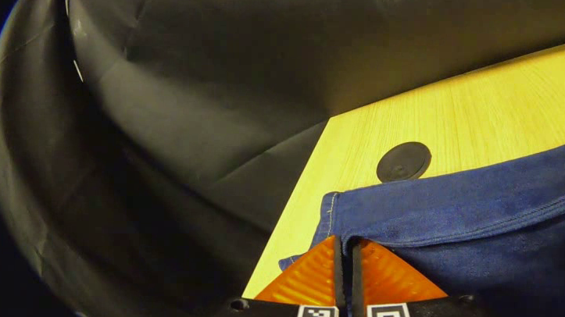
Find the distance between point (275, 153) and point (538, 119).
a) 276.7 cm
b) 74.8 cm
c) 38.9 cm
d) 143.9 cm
c)
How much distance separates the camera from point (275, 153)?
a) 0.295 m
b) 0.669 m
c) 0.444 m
c)
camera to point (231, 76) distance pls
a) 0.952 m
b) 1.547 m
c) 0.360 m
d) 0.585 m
c)
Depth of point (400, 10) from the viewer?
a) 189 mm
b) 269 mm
a)
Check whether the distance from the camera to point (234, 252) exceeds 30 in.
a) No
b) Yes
a)
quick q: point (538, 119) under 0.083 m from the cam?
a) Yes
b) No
b)
